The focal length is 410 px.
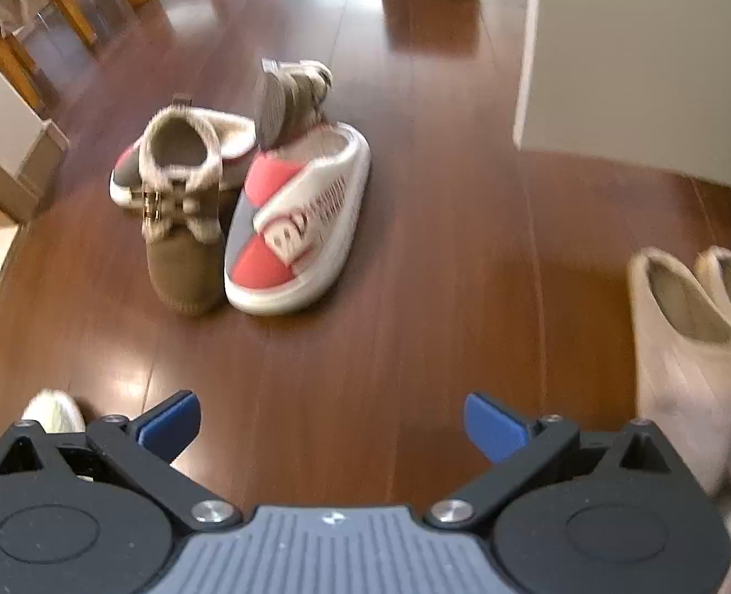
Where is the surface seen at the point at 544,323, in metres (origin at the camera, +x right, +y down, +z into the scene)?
(0.177, 0.026, 0.378)

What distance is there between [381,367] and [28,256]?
0.65 metres

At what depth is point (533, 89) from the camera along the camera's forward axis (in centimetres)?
27.7

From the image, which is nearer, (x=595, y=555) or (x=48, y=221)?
(x=595, y=555)

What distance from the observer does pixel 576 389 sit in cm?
34.6

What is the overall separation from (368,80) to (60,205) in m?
0.58

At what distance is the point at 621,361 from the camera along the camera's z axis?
349 millimetres

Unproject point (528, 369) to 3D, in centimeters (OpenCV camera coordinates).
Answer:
(15.4, 6.7, 36.2)

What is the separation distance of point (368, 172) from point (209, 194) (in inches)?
7.90

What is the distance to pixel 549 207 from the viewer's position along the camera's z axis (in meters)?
0.43

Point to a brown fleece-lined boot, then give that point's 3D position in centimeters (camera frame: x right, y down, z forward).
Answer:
[185, 221], at (-17.5, -7.5, 37.0)

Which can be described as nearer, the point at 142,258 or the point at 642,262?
the point at 642,262

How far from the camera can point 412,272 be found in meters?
0.42

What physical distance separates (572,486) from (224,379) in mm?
389

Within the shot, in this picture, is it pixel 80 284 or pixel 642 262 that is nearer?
pixel 642 262

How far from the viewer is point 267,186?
382mm

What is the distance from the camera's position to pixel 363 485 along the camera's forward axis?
0.34 metres

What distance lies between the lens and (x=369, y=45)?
615 millimetres
